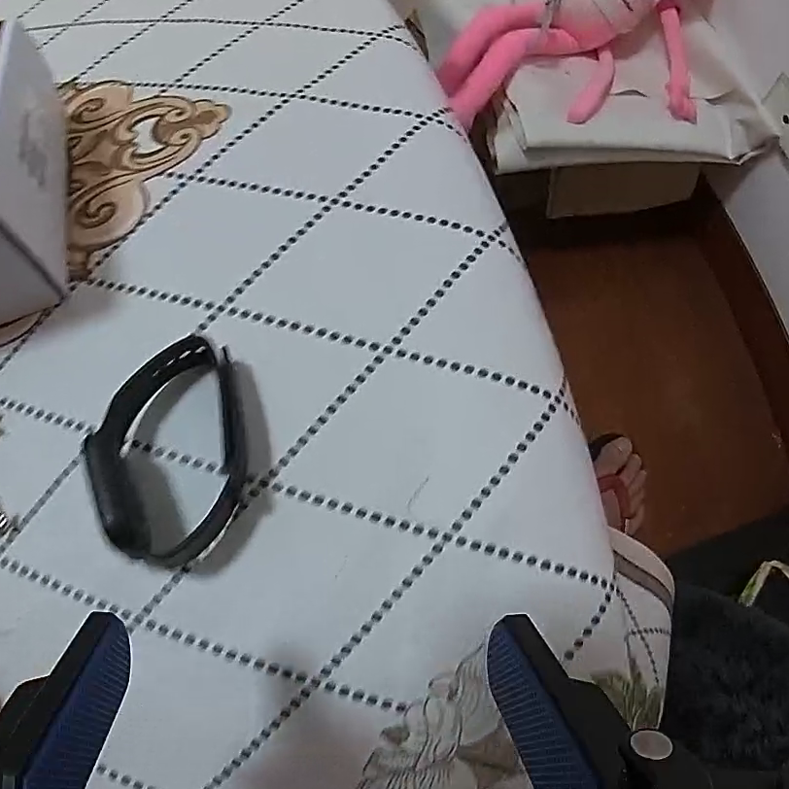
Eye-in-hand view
In terms of depth, which comes first from the camera: the pink plush toy or the black wristband watch?
Answer:
the black wristband watch
Width of the black wristband watch please. Write numbers in words.
Answer:
five centimetres
